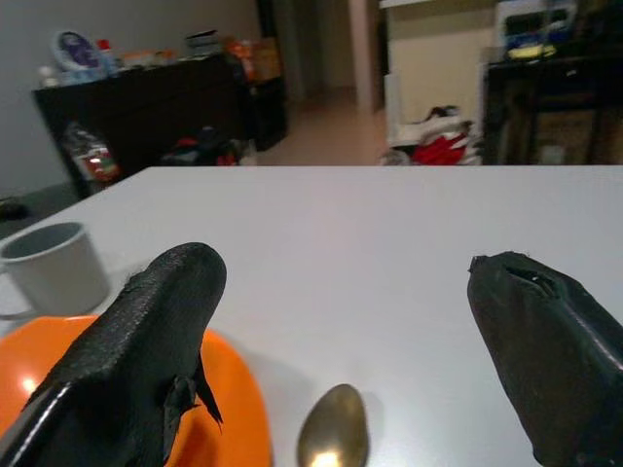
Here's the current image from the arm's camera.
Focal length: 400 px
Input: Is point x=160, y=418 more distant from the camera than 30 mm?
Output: yes
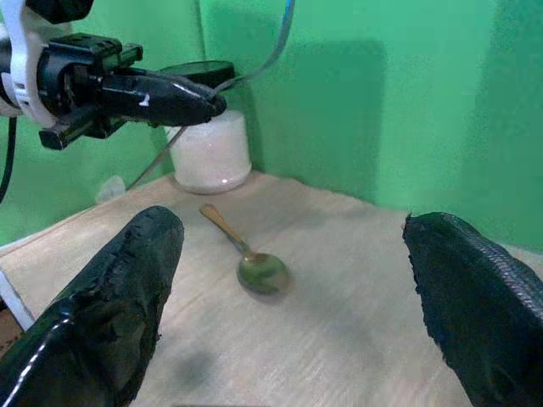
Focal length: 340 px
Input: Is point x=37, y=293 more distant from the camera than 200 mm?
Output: yes
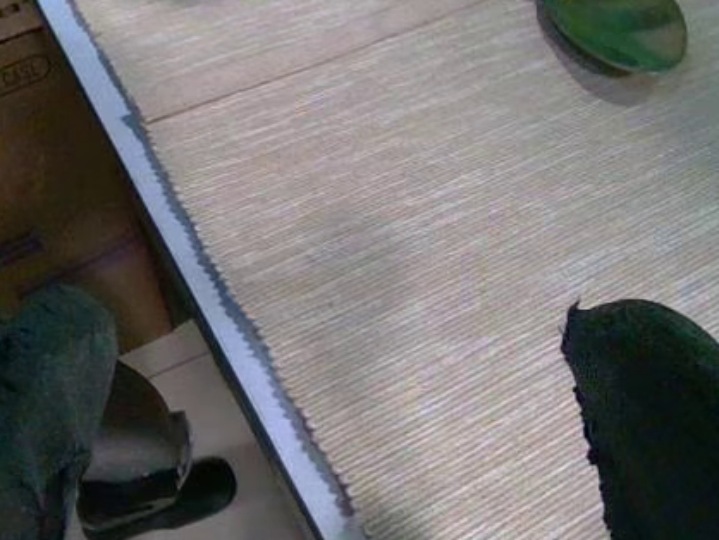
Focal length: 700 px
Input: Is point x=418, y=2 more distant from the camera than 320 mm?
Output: no
